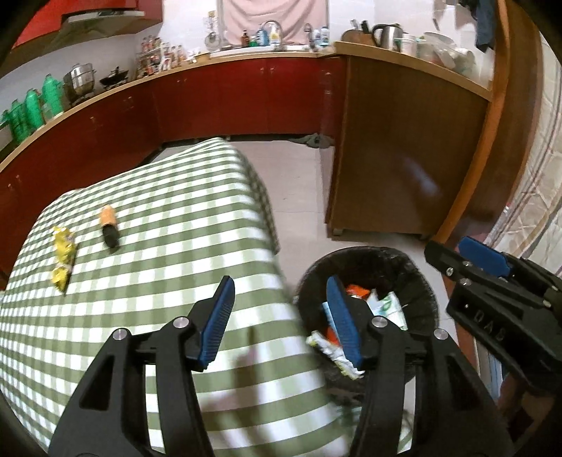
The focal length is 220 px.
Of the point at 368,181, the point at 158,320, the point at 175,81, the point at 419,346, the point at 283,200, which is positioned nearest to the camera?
the point at 419,346

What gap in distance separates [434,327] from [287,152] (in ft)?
5.060

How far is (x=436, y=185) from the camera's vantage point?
673 mm

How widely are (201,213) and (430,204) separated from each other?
87.0 cm

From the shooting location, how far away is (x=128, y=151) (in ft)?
4.260

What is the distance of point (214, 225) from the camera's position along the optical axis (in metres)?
0.215

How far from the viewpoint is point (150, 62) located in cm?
140.9

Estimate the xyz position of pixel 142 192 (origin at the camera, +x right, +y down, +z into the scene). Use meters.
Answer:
(-0.206, -0.052, 0.269)

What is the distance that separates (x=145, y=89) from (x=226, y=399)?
2.088 meters

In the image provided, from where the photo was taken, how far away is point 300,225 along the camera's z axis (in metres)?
1.030

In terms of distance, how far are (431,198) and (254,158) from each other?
47.76 inches

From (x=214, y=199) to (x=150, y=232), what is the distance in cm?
8.6

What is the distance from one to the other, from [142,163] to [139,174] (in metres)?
1.640

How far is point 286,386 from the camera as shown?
11.0 centimetres

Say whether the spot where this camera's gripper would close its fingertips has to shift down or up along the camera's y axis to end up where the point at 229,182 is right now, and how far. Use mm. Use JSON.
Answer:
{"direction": "up", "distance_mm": 92}

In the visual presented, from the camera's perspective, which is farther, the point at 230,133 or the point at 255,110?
the point at 230,133

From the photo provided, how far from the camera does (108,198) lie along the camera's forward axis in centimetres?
26.6

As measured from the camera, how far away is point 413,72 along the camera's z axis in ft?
1.367

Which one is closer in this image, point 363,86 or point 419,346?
point 419,346

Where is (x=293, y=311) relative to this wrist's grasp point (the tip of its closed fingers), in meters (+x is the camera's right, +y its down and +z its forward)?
(0.010, 0.032, 0.033)

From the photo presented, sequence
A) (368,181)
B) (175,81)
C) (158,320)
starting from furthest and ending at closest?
(175,81), (368,181), (158,320)

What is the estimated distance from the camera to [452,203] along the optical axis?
707 mm

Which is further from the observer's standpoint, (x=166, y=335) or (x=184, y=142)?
(x=184, y=142)

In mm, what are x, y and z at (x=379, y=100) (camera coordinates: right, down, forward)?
(287, -371, 511)

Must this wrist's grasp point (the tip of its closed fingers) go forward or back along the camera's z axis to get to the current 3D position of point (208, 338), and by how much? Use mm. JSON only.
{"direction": "back", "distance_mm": 59}

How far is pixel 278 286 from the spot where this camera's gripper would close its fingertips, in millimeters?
44

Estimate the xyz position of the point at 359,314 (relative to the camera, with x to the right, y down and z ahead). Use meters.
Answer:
(0.033, 0.037, 0.082)
